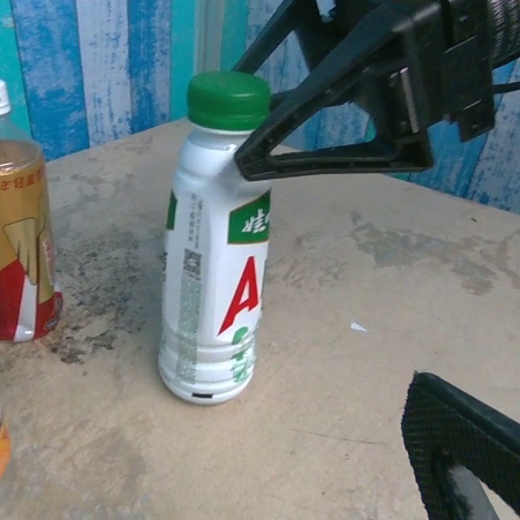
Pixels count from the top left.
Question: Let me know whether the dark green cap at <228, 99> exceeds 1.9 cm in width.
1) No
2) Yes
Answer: 2

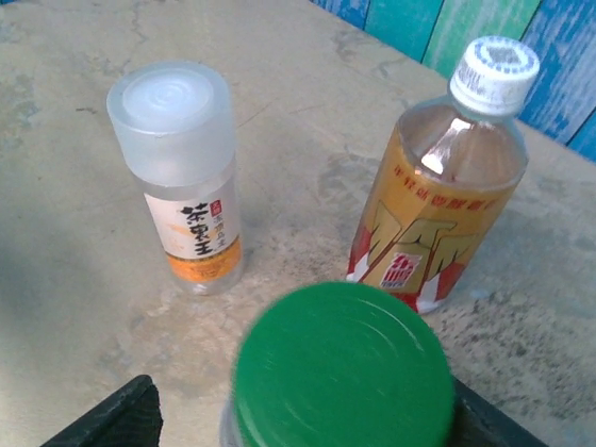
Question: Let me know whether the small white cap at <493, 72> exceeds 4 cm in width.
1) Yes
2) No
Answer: 2

